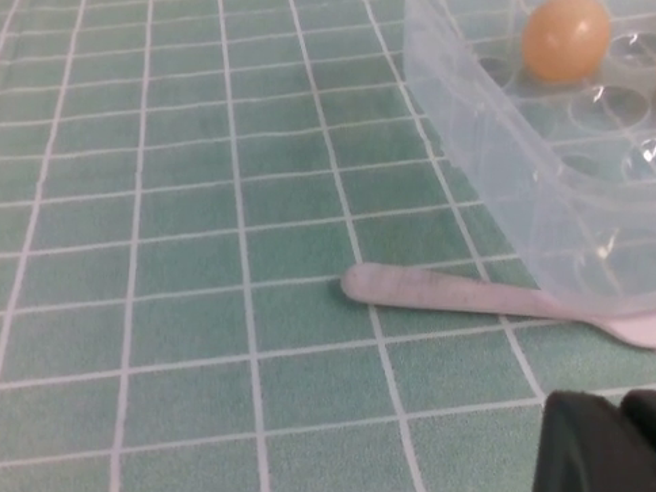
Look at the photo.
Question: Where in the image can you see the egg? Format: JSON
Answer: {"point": [567, 34]}

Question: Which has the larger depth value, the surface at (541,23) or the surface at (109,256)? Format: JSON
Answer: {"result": "surface at (541,23)"}

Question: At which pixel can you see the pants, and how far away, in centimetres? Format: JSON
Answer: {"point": null, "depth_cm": null}

